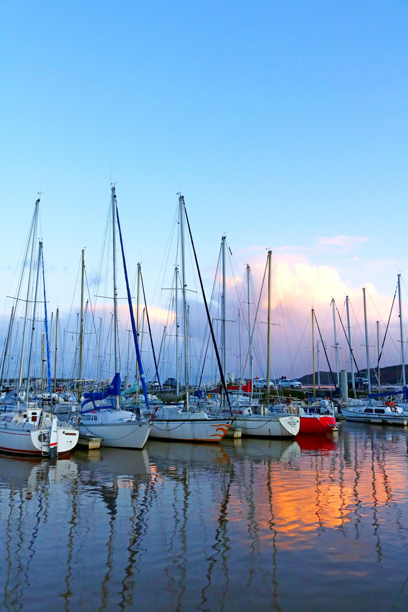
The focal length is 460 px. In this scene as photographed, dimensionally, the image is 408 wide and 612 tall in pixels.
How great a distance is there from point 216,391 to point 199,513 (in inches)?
2135

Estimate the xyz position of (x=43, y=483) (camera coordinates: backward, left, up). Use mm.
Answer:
(-16609, 5824, -6437)

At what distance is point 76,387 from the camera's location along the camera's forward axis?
6431 centimetres

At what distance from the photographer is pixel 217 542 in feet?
32.9

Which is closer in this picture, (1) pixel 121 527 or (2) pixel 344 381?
(1) pixel 121 527

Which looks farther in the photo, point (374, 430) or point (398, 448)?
point (374, 430)

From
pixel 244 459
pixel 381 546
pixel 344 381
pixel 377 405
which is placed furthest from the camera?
pixel 344 381

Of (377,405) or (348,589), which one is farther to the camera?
(377,405)

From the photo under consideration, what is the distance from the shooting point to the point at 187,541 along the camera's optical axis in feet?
33.2

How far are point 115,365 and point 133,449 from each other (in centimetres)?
521

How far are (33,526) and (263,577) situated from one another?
6064 mm

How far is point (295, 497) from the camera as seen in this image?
14406 millimetres

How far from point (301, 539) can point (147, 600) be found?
426cm

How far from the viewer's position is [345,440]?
108 ft

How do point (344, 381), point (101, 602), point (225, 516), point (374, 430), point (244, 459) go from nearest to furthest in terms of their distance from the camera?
point (101, 602) → point (225, 516) → point (244, 459) → point (374, 430) → point (344, 381)

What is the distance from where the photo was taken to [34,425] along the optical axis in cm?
2397

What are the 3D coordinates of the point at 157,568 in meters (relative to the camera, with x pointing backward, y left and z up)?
(-8.58, 0.88, -4.91)

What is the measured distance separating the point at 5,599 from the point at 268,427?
2723cm

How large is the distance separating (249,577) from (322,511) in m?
5.10

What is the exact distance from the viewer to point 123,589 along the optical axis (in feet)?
25.3

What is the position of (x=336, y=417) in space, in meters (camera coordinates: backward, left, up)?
(-49.81, -14.39, -12.06)

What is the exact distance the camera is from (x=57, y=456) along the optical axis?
2295 centimetres

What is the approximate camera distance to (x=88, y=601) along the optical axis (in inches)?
288
